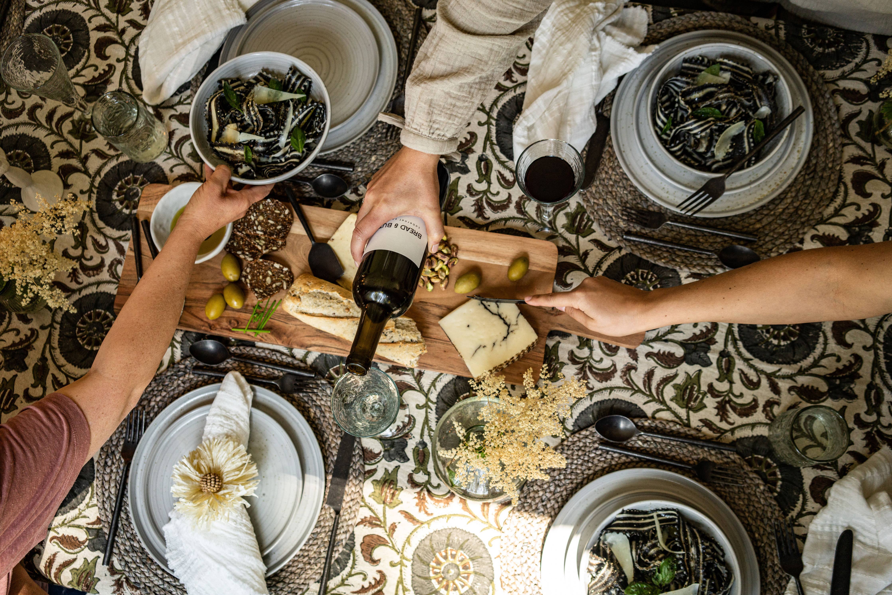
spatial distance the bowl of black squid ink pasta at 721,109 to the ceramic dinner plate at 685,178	9.7cm
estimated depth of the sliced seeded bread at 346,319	82.5cm
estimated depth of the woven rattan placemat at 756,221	83.5cm
